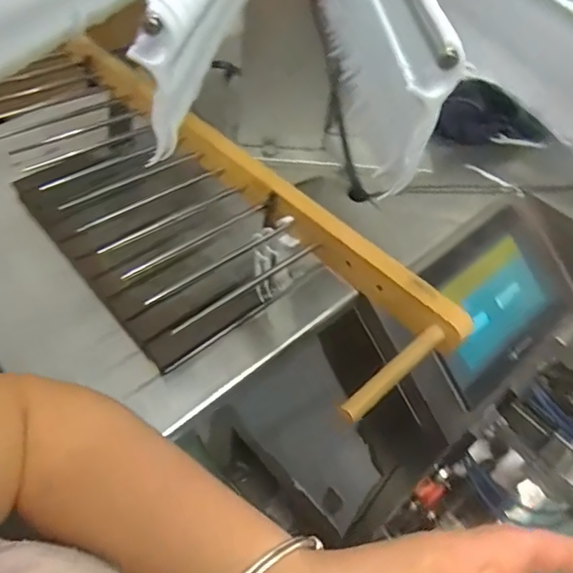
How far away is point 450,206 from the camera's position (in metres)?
0.599

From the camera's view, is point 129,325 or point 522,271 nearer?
point 129,325

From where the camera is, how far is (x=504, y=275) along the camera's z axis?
0.616 meters

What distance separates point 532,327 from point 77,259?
495 mm

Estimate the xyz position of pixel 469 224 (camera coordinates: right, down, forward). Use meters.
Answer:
(0.203, -0.070, 0.602)

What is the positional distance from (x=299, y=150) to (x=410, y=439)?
1.242 feet

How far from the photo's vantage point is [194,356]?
18.13 inches

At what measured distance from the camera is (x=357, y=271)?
0.384 metres

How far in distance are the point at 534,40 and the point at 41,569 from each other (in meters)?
0.435

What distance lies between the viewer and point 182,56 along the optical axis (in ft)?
0.683

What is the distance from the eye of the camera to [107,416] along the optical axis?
30.0 centimetres

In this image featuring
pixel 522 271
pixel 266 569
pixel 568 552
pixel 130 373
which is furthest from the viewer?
pixel 522 271

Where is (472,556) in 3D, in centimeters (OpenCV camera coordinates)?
(8.1, 11.8, 25.1)

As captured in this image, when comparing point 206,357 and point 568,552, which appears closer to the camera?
point 568,552

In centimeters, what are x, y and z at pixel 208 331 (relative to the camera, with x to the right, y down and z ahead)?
(-7.0, 3.9, 46.3)

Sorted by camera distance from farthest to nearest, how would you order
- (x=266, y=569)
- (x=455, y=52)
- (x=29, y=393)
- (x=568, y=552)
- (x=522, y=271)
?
(x=522, y=271) > (x=29, y=393) > (x=568, y=552) > (x=266, y=569) > (x=455, y=52)

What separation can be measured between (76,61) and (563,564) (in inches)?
21.92

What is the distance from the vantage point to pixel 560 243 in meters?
0.691

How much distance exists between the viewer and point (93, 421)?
29.4 cm

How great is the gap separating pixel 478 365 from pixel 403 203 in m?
0.189

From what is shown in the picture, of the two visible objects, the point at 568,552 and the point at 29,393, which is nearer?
the point at 568,552

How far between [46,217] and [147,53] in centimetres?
39.0

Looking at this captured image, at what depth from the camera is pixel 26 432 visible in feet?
0.928
